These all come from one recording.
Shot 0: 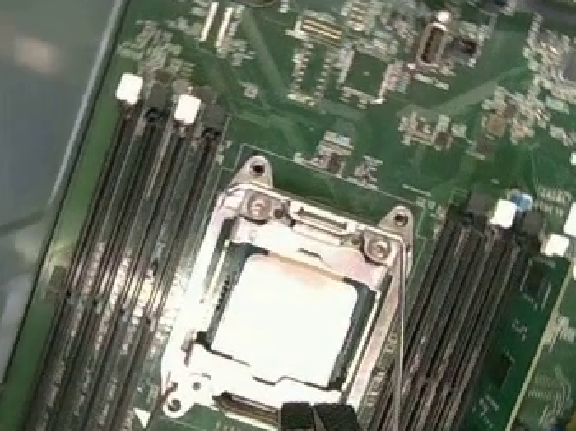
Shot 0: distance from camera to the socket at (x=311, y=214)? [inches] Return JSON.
{"result_in": 9.3}
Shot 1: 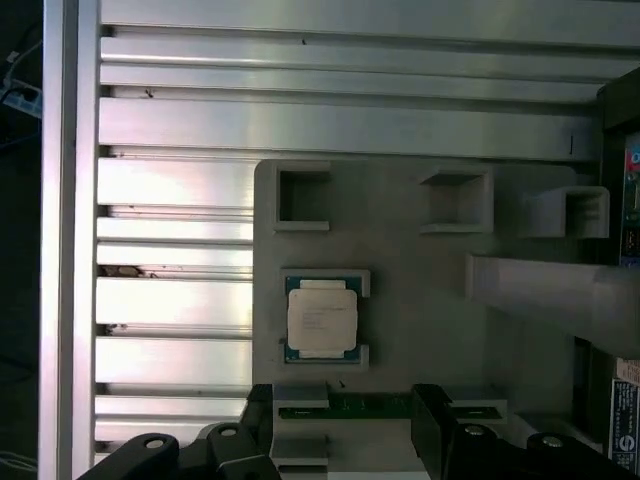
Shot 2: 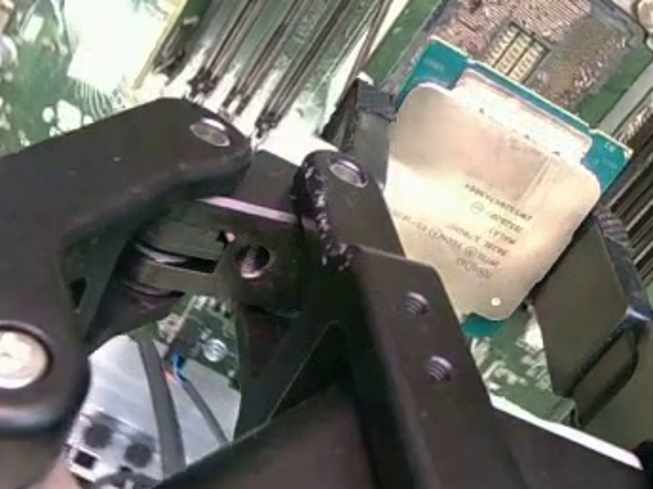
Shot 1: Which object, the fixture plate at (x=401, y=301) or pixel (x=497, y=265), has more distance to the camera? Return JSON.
{"result": "fixture plate at (x=401, y=301)"}
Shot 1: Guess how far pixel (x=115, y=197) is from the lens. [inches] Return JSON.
{"result_in": 10.3}
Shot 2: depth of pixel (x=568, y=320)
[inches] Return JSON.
{"result_in": 5.4}
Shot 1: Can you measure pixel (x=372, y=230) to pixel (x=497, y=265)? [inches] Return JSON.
{"result_in": 3.1}
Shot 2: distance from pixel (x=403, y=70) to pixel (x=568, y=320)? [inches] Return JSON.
{"result_in": 3.9}
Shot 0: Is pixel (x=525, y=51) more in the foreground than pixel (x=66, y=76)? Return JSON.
{"result": false}
